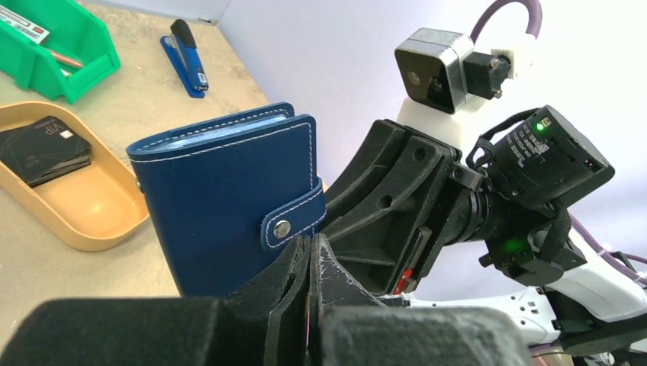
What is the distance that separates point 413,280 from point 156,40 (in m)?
0.690

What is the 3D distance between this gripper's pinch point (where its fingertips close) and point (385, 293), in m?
0.085

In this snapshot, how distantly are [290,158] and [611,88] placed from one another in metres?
0.678

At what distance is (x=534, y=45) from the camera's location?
17.2 cm

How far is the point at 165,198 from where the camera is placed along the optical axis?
12.3 centimetres

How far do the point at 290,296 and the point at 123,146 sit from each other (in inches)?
19.92

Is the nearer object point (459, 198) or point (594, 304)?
point (459, 198)

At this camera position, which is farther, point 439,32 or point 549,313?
point 549,313

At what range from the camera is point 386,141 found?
7.87 inches

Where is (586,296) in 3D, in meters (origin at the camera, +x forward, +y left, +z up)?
(0.352, -0.280, -0.120)

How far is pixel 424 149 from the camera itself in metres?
0.181

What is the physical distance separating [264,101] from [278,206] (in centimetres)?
68.9

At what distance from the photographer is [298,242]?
126 millimetres

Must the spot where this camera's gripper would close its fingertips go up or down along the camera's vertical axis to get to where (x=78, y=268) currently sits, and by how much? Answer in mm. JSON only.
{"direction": "down", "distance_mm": 68}

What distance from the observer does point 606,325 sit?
389 millimetres

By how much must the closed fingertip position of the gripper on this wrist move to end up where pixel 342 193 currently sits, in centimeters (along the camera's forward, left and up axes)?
(5.2, -1.7, 2.1)

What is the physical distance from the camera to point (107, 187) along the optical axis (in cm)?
42.5

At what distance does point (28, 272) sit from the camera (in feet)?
1.090

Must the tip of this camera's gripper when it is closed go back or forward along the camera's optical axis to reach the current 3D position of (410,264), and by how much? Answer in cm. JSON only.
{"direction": "forward", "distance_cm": 5.4}

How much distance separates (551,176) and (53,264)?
47.2 cm

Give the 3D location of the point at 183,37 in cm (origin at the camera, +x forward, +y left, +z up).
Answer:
(62.1, 27.7, 28.4)

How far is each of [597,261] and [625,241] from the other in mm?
419

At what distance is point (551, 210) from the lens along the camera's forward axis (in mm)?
237

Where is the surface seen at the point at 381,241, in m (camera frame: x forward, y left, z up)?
(0.203, -0.033, -0.034)

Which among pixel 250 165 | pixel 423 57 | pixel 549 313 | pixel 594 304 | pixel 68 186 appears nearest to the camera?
pixel 250 165

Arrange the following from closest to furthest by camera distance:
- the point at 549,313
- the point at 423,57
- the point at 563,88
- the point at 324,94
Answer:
the point at 423,57, the point at 549,313, the point at 563,88, the point at 324,94

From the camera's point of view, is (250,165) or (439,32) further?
(439,32)
